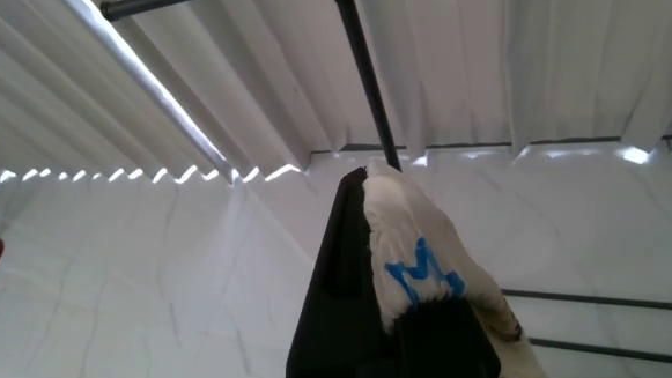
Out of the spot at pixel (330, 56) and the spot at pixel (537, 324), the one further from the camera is the spot at pixel (330, 56).
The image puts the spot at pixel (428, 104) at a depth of 1.47 metres.
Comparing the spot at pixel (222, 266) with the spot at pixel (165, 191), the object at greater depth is the spot at pixel (165, 191).
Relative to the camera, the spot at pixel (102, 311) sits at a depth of 1.69 metres.
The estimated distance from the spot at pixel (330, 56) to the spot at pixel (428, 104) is 0.43 metres.
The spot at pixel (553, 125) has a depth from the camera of 1.39 metres.
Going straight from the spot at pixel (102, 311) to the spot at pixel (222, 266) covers 0.62 metres.
